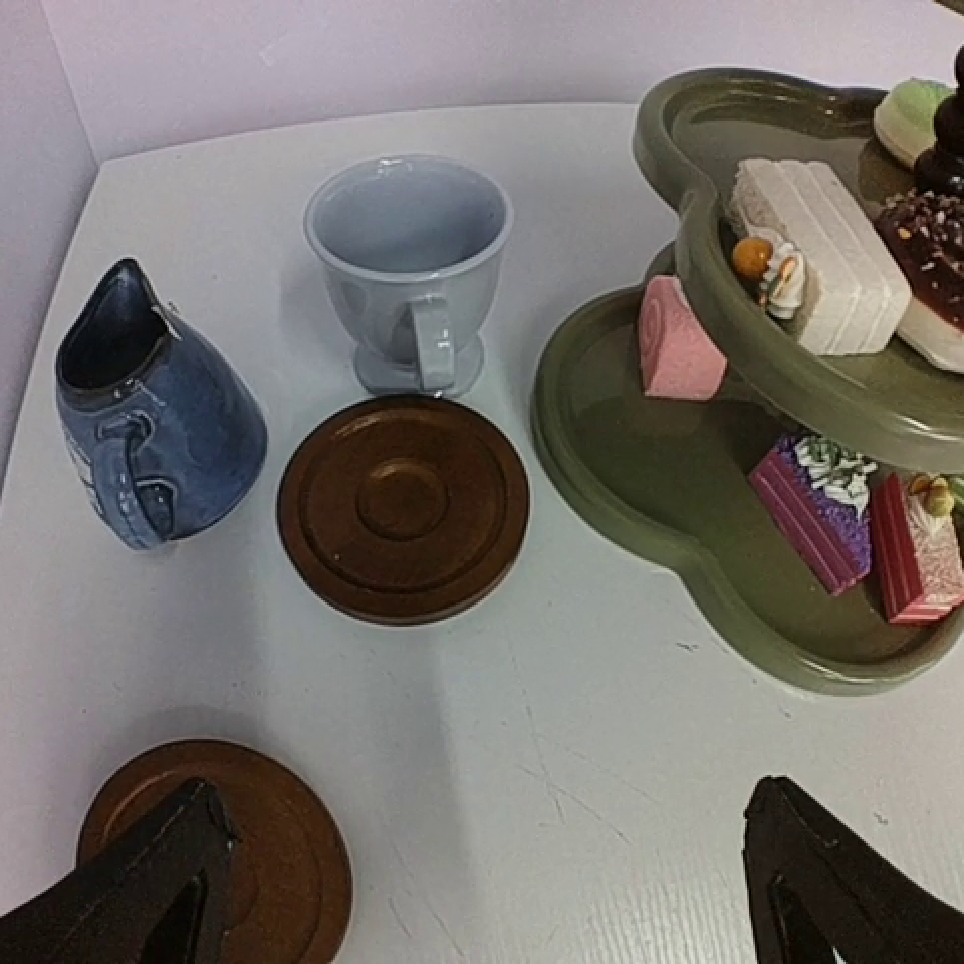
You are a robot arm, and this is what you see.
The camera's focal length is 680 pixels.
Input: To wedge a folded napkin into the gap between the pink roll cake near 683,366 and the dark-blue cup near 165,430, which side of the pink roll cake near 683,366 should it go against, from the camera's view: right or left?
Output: Left
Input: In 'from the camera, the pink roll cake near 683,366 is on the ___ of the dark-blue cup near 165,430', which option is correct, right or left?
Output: Right
